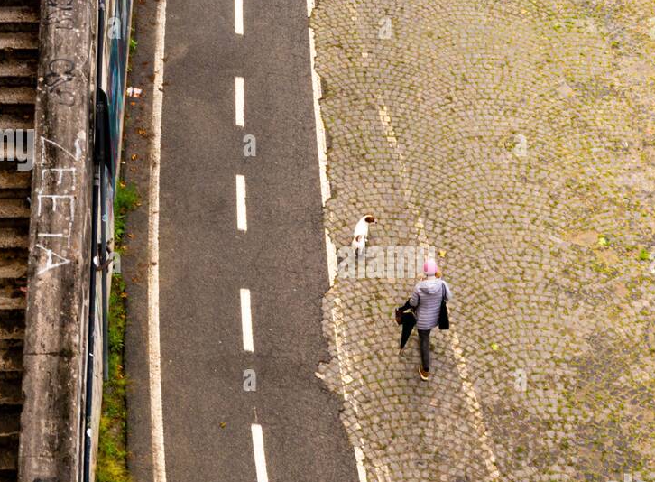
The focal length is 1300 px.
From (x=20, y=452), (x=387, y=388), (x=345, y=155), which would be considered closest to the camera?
(x=20, y=452)

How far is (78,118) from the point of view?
1328cm

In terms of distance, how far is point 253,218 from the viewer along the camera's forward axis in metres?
17.1

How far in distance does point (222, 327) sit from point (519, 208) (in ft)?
14.8

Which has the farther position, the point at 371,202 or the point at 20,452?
the point at 371,202

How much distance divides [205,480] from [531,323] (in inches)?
182

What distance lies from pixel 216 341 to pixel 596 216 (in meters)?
5.60

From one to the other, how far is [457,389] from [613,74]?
6.81 m

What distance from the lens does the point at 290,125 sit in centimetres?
1847

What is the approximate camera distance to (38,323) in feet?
40.8

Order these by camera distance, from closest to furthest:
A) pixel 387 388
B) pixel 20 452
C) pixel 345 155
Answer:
pixel 20 452 < pixel 387 388 < pixel 345 155

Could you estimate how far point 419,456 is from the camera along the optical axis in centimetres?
1470

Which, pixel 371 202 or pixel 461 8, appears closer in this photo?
pixel 371 202

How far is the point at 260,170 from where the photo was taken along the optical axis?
17.8 m

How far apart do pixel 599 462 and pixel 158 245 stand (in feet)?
20.3

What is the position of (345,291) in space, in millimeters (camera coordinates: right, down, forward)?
(222, 642, 16323)

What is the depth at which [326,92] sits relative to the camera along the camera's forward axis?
1903cm

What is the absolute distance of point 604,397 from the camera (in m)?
15.4

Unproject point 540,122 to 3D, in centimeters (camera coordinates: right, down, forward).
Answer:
(310, -173, 1885)

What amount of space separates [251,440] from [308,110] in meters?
5.78

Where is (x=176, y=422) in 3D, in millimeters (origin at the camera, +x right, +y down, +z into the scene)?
(-1722, 2074, 14797)

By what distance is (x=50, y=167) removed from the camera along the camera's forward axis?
13.1 meters
